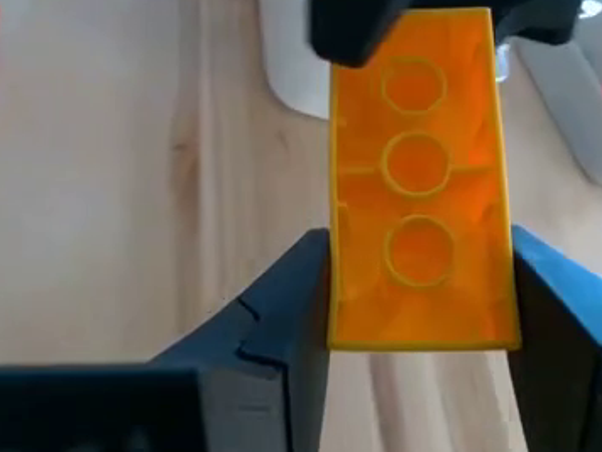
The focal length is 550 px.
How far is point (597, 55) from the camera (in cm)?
65.6
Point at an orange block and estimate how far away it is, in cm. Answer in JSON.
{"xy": [423, 290], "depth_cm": 9.1}
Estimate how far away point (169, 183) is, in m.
0.26
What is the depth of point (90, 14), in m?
0.29
